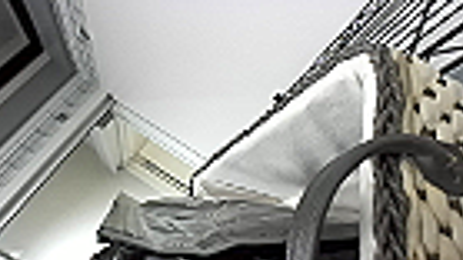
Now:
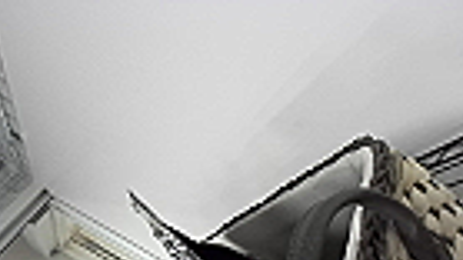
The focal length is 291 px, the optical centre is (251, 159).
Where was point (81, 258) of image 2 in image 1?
[141, 175]
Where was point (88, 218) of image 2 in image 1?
[145, 121]
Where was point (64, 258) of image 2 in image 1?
[127, 174]
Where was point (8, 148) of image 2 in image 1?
[79, 48]
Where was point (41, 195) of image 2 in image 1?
[106, 100]
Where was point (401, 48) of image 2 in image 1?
out of view
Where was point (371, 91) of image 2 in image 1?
out of view
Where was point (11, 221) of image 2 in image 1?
[86, 118]
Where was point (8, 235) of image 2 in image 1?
[84, 129]
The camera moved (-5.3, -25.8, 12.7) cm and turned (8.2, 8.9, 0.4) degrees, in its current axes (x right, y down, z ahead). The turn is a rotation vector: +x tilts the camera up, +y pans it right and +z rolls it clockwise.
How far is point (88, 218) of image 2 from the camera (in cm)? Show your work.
Same point in image 1: (145, 121)
Lens distortion: small
With the camera's turn undone = (145, 121) rotated by (-8.2, -8.9, -0.4) degrees = (91, 163)
Shift in y = 163 - 218 = -55 px
Pixels from centre = 163 - 159 = 4 px
Depth = (focal length * move down - pixels from centre * move ahead) / shift = (291 * (-25.8) - 4 * 12.7) / (-55) = (-7507.8 - 50.8) / (-55) = -7558.6 / (-55) = 137.4 cm
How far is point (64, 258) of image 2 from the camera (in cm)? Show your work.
Same point in image 1: (127, 174)
Lens distortion: small
With the camera's turn undone = (127, 174) rotated by (-8.2, -8.9, -0.4) degrees = (66, 221)
Shift in y = 221 - 258 = -37 px
Pixels from centre = 221 - 159 = 62 px
Depth = (focal length * move down - pixels from centre * move ahead) / shift = (291 * (-25.8) - 62 * 12.7) / (-37) = (-7507.8 - 787.4) / (-37) = -8295.2 / (-37) = 224.2 cm
